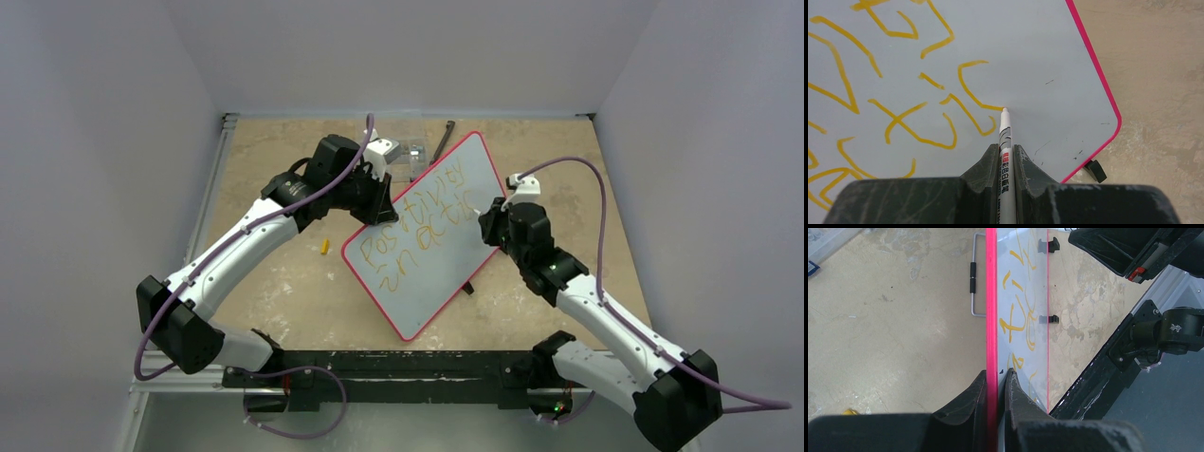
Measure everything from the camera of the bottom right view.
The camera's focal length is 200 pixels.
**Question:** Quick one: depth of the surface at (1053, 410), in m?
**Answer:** 0.424 metres

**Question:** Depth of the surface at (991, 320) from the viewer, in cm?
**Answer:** 11.5 centimetres

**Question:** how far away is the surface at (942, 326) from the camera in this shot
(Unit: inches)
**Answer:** 13.6 inches

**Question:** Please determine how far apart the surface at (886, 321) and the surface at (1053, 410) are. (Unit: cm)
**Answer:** 35.6 centimetres

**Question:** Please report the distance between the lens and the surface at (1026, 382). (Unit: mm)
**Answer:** 202 millimetres

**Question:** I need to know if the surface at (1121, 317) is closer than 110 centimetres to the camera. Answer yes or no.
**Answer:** yes

